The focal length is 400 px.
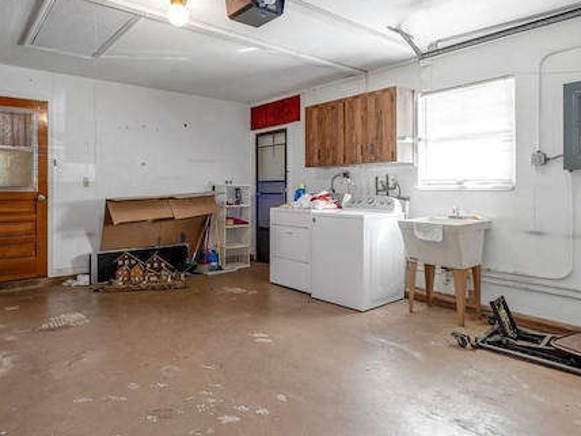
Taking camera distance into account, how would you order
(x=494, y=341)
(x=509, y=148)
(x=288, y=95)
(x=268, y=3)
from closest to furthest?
(x=268, y=3)
(x=494, y=341)
(x=509, y=148)
(x=288, y=95)

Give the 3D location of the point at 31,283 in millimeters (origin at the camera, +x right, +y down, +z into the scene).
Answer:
(-3117, 774, 4979)

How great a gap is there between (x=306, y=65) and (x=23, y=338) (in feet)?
12.5

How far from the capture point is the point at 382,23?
3.41 meters

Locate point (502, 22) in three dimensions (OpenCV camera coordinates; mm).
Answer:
(1841, -1693, 3306)

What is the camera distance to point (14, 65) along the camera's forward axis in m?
4.71

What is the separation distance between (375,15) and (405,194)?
6.60 feet

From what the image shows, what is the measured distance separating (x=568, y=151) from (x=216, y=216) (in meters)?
4.45

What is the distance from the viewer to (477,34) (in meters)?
3.59

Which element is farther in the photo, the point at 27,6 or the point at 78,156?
the point at 78,156

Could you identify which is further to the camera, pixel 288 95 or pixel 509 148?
pixel 288 95

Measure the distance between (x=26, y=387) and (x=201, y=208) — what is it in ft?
11.3

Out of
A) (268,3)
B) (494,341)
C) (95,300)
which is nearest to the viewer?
(268,3)

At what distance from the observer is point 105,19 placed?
3.34 meters

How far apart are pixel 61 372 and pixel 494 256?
11.9 ft

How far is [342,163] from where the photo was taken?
4841mm

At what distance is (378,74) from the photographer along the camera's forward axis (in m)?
4.75

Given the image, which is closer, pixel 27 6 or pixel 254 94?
pixel 27 6

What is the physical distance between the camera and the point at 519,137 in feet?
11.6

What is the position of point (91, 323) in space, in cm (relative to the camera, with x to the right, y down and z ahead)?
(-176, 93, 366)

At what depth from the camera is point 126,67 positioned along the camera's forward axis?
4.68 metres

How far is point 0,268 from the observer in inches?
188

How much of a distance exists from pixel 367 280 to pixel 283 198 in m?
2.62
